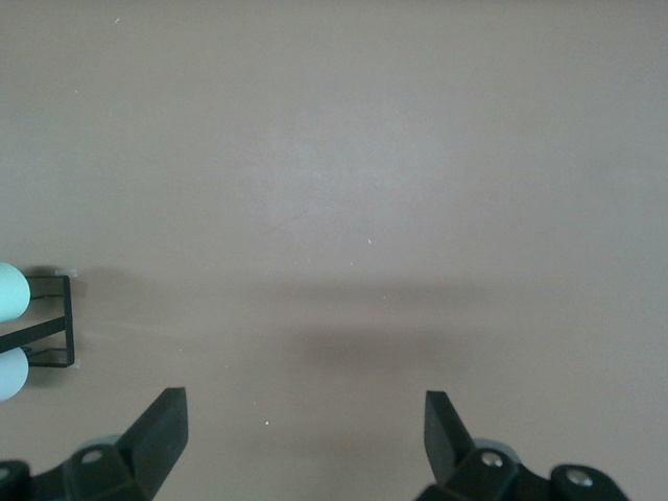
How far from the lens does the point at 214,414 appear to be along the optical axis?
58.3 cm

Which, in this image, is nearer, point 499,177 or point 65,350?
point 499,177

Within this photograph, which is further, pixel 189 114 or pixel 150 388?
pixel 150 388

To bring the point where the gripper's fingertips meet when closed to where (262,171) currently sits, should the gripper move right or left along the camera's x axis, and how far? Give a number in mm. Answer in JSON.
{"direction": "left", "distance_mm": 90}

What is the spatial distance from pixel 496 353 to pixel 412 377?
4.73 inches

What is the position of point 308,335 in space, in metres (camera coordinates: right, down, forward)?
(-0.039, 0.117, 0.566)

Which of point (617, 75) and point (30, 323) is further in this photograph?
point (30, 323)

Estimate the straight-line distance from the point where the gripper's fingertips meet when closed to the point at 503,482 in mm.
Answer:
85

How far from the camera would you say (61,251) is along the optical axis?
22.49 inches

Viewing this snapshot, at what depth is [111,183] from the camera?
55.9cm

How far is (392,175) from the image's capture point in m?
0.54

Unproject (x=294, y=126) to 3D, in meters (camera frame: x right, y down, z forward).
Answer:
(-0.056, -0.168, 0.542)

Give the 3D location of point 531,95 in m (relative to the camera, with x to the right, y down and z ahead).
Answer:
(0.256, -0.205, 0.525)

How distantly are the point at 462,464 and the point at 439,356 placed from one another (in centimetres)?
47.9

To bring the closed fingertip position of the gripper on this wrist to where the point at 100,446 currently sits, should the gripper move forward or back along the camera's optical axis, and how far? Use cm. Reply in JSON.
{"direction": "back", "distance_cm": 4.9}

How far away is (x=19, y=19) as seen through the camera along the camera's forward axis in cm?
54.6

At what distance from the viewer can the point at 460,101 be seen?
0.53m

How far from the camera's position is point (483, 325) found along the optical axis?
0.56 metres

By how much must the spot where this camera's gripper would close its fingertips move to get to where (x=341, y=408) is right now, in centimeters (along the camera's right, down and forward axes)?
(1.8, 16.3, 41.0)

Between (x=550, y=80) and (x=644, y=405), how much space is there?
0.46 meters

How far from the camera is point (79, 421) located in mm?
592

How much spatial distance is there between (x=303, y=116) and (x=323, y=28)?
117 millimetres

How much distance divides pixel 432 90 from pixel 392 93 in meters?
0.05

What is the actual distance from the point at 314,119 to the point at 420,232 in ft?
0.68

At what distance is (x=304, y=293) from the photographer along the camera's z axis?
56.2 cm
